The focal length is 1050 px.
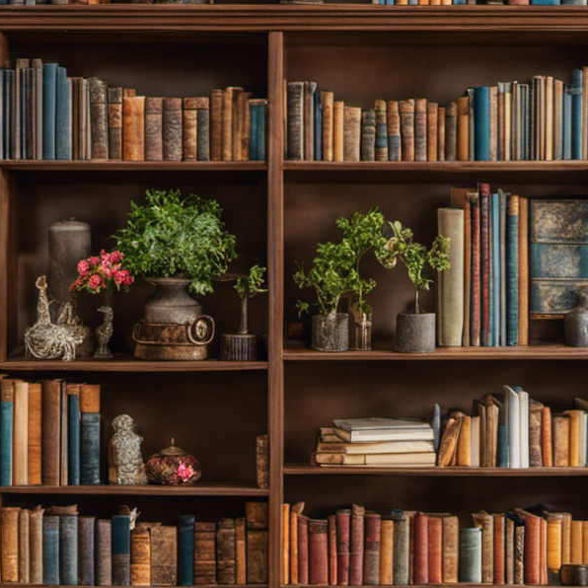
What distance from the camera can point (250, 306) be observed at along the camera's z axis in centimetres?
341

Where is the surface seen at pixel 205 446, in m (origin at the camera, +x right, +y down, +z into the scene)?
(-0.29, 0.50, 3.41)

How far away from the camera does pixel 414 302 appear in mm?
3394

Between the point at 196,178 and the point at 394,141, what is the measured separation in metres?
0.64

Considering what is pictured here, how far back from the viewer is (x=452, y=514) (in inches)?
129

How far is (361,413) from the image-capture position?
340 cm

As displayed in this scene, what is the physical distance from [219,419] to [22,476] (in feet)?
2.11

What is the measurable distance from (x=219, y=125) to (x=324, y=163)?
348 millimetres

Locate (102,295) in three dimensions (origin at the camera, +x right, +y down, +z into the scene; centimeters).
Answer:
(-62, 1, 342)

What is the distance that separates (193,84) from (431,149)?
81 centimetres

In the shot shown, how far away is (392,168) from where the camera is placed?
3.10 m

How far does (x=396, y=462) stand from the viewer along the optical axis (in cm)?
312

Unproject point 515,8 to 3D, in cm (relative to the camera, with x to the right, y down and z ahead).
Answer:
(64, -82, 306)

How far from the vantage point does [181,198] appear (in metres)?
3.41

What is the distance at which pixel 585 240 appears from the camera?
3.29 meters

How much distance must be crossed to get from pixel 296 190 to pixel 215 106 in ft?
1.32

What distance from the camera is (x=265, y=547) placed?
314 cm

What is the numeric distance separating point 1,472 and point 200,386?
26.6 inches
